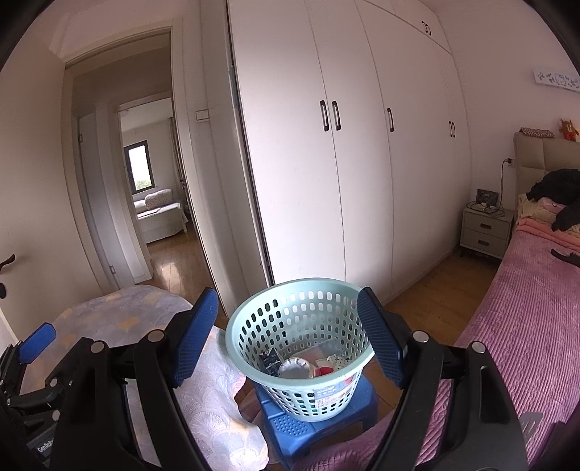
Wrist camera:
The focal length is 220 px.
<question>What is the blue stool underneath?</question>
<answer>The round plastic basket.</answer>
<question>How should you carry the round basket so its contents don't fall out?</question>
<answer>Keep it upright and level.</answer>
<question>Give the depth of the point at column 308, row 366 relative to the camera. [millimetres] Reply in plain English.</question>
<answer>From the lens, the point at column 308, row 366 is about 279 millimeters away.</answer>
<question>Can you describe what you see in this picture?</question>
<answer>Your gripper is in a bedroom, facing a pale perforated basket on a blue stool, with tall white wardrobes behind it, a bed with a pink cover on the right and a doorway on the left.</answer>
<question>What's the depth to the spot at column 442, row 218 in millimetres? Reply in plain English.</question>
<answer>Seen from the camera, the spot at column 442, row 218 lies at a depth of 1373 millimeters.</answer>
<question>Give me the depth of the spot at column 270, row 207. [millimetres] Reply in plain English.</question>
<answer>Measured from the camera, the spot at column 270, row 207 is 742 millimeters away.</answer>
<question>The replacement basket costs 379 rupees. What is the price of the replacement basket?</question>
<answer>379 rupees</answer>
